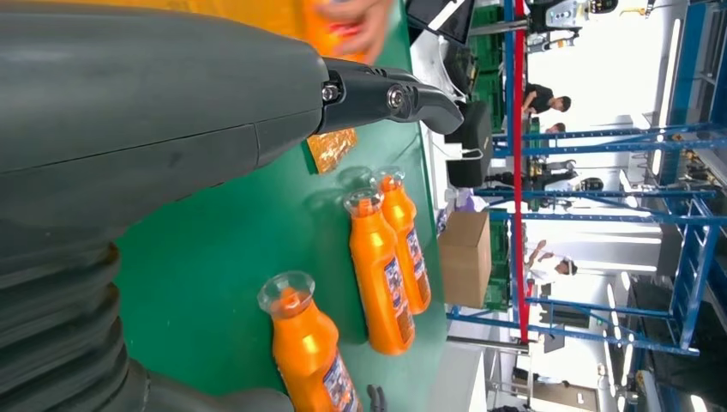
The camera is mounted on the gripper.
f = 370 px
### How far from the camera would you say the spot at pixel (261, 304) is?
The spot at pixel (261, 304) sits about 0.403 m away.

